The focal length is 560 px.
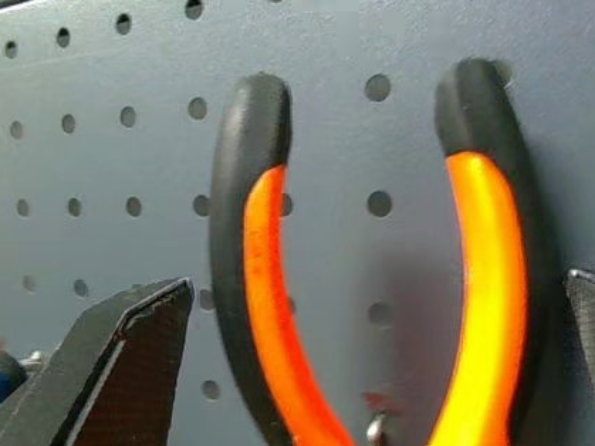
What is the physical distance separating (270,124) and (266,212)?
0.015 metres

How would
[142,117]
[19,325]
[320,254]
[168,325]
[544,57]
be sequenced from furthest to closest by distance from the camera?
[19,325] > [142,117] > [320,254] > [544,57] > [168,325]

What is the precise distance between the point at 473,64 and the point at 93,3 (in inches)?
4.56

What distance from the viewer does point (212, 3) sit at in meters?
0.147

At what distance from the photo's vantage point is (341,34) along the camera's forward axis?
13.1cm

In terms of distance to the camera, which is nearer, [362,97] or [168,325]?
[168,325]

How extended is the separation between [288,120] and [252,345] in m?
0.040

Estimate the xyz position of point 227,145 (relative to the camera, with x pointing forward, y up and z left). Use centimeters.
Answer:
(9.9, 1.3, 1.2)

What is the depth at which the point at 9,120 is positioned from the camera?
0.188m

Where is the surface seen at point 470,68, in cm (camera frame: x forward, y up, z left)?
(10.0, 2.8, -3.1)

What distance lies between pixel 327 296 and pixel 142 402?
0.214 feet

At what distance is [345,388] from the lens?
131 mm

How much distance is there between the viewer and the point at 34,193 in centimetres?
18.4

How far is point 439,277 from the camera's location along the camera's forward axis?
120 millimetres

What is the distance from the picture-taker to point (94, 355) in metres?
0.069

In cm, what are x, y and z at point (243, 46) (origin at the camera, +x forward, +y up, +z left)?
(14.3, 4.4, 1.3)

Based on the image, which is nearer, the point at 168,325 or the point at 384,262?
the point at 168,325

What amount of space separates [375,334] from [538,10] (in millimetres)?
76

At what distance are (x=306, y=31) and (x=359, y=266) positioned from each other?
0.057m

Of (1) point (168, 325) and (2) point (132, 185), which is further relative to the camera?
(2) point (132, 185)

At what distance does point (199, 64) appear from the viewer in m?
0.149

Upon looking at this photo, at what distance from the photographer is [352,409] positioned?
130 millimetres

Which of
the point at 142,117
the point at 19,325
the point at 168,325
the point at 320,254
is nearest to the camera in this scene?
the point at 168,325
